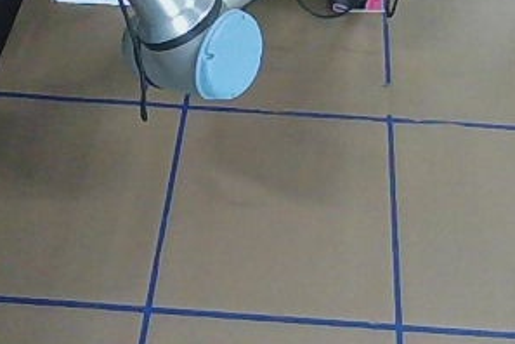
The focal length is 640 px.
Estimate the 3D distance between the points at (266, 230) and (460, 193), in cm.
35.5
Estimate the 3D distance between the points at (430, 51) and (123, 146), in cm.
65.4
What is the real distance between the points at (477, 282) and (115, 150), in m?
0.678
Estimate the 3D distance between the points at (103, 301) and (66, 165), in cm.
27.5
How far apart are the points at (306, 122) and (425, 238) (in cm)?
31.2
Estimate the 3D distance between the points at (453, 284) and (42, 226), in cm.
69.9
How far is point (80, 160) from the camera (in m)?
1.183
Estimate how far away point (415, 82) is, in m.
1.287
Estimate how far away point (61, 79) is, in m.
1.296
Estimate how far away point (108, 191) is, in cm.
114.4
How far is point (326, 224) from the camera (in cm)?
110.7
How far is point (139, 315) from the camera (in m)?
1.015
